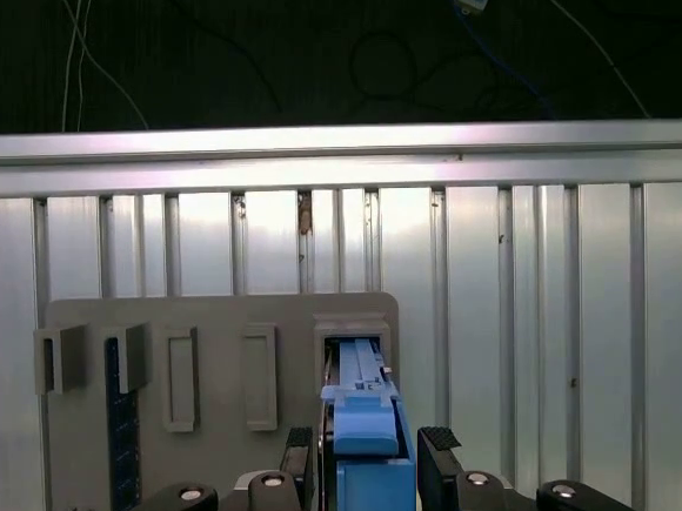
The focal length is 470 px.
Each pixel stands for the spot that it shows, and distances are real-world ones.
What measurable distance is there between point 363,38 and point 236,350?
3.384ft

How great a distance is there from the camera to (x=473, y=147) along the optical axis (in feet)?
0.922

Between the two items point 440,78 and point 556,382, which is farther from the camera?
point 440,78

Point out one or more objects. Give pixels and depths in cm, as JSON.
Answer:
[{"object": "disk", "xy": [365, 418], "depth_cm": 13.0}, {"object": "grey fixture", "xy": [218, 316], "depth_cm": 27.0}]

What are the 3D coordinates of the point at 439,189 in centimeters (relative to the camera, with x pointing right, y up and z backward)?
(5.9, 4.0, -28.4)

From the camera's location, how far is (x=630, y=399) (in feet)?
0.918

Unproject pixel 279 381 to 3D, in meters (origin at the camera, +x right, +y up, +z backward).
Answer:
(-0.036, -0.073, -0.269)

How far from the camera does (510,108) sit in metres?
1.128

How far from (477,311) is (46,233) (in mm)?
267

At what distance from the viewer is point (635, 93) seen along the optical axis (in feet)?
3.701

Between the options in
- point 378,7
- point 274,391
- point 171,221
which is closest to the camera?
point 274,391

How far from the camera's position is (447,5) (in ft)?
3.668

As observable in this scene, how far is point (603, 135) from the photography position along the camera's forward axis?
0.279m

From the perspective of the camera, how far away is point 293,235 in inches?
11.03

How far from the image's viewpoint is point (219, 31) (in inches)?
44.20

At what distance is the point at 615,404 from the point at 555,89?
103.9cm

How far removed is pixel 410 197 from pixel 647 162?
144mm

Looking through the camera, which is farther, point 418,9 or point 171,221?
point 418,9
